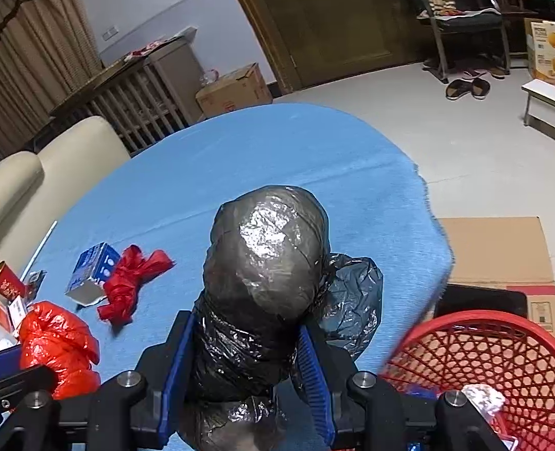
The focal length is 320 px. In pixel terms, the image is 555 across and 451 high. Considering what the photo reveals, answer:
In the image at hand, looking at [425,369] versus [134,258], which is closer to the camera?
[425,369]

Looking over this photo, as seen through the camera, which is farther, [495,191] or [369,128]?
[495,191]

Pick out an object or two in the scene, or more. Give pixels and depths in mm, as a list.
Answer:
- knotted black plastic bag [263,279]: 100 mm

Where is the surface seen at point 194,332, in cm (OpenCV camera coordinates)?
(-2.9, 3.9, 10.7)

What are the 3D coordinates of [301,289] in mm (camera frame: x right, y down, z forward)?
(8, 21, 103)

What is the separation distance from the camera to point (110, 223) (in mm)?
569

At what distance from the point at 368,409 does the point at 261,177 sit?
1.383 ft

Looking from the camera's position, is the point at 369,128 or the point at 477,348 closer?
the point at 477,348

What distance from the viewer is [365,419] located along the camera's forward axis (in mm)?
65

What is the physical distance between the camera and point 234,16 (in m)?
2.153

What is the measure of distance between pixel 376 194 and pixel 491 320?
0.189 metres

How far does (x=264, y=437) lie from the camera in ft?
0.314

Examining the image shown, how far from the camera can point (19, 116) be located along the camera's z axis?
259.0 cm

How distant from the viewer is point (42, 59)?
7.219 ft

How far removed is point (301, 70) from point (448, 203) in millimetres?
1911

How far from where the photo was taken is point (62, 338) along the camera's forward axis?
5.97 inches

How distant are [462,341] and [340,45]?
263.8 centimetres

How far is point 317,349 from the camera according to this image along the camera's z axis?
9.1cm
